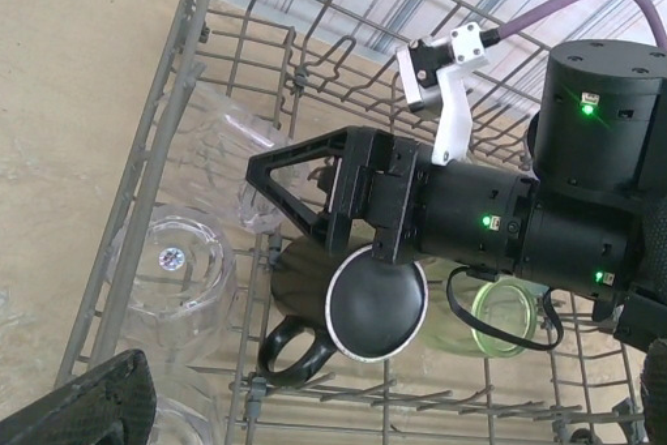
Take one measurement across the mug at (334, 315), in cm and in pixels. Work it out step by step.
Physical size: about 10.7 cm
Opposite edges: (278, 308), (420, 326)
Apparent size = sqrt((420 - 278)^2 + (326 - 308)^2) = 143 px
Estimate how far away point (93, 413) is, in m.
0.078
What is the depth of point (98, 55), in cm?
44.8
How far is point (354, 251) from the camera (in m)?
0.331
